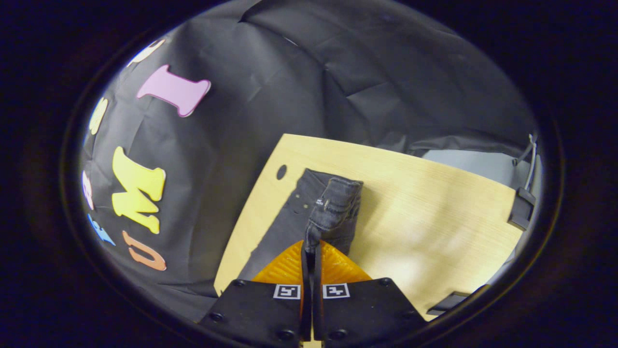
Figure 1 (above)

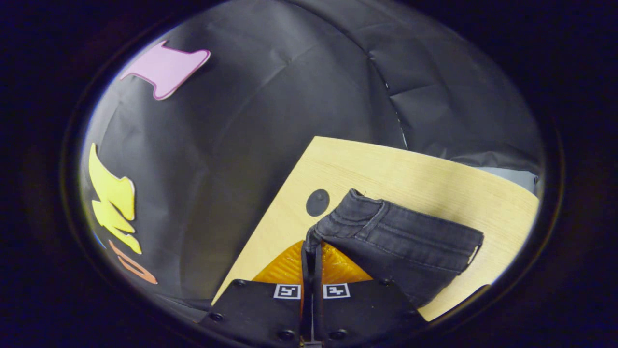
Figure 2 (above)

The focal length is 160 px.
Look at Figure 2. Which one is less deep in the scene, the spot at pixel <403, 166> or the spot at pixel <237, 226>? The spot at pixel <403, 166>.
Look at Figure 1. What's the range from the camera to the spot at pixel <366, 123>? 80.1 centimetres.
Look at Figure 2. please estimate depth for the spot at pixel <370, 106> 45.9 centimetres.
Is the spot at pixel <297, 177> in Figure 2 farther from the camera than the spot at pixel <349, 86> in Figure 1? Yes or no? No.
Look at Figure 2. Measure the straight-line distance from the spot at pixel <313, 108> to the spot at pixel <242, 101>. 19.2 centimetres.
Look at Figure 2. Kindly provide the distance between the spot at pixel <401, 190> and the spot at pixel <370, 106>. 42.2 centimetres.
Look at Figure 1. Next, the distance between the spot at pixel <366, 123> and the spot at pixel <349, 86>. 26.7 centimetres.
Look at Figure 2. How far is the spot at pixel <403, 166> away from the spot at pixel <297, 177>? 23.4 centimetres.
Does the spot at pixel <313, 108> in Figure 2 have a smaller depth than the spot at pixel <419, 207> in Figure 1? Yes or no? No.
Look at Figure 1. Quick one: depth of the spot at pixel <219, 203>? 53.5 centimetres.
